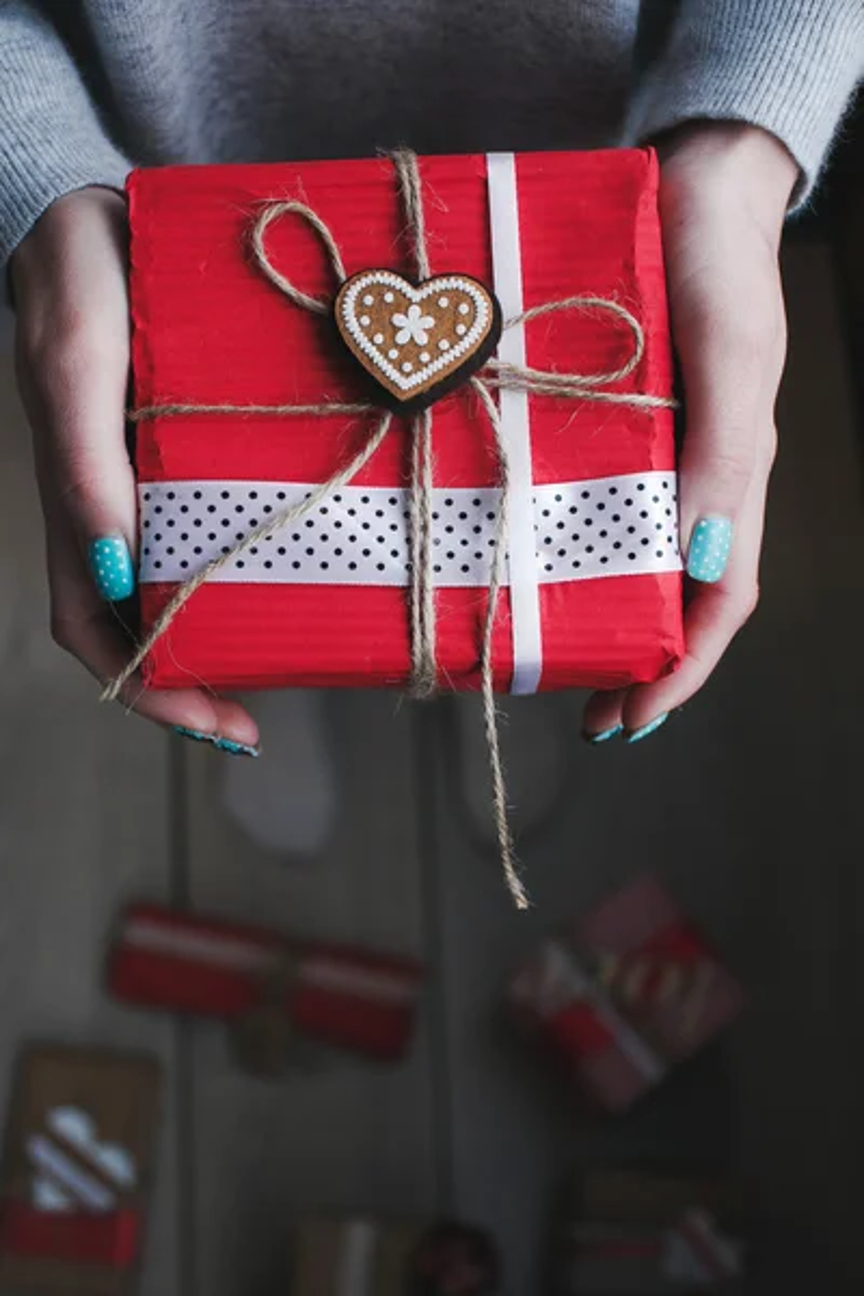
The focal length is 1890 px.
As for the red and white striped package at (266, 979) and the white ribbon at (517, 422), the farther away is the red and white striped package.
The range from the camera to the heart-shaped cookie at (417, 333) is 70.0 centimeters.
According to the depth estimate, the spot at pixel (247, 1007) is 125.1 centimeters from the camera.
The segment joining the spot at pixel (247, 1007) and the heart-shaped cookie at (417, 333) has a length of 66.6 centimeters.
